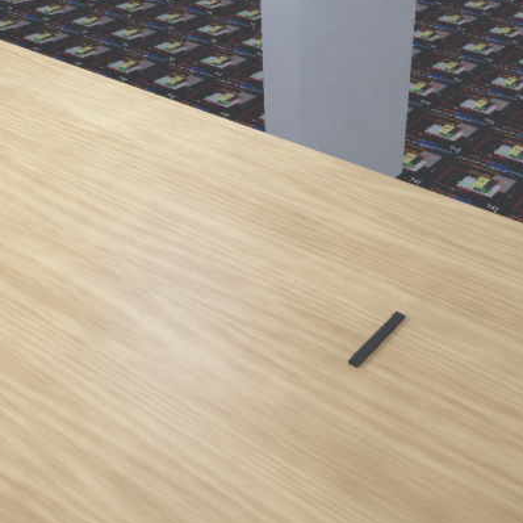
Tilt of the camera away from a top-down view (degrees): 54
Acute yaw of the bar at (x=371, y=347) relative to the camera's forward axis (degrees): 40
